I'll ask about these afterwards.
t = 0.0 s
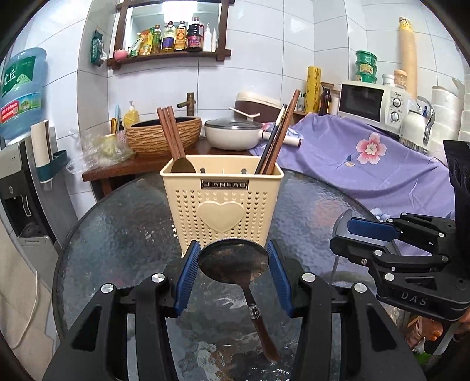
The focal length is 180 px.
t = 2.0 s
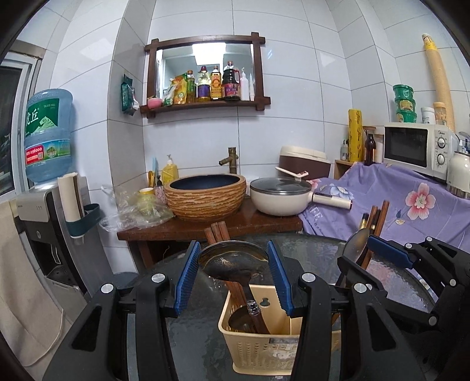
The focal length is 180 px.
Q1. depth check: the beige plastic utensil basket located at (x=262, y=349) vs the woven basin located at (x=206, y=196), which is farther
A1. the woven basin

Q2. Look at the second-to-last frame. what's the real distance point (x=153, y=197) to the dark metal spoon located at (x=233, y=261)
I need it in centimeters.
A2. ~40.4 centimeters

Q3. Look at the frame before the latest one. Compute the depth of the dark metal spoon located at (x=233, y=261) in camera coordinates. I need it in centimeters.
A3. ~11.1 centimeters

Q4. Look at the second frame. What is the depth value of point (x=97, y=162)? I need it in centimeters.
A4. ~61.4 centimeters

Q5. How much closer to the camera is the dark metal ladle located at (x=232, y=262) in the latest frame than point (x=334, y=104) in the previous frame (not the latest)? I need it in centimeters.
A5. 78.0 centimeters

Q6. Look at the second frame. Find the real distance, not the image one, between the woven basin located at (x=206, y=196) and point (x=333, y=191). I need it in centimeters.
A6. ~54.0 centimeters

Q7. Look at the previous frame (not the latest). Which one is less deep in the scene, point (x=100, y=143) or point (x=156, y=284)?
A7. point (x=156, y=284)

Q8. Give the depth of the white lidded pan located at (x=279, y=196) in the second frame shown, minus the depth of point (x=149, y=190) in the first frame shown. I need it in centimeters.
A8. 20.9 centimeters

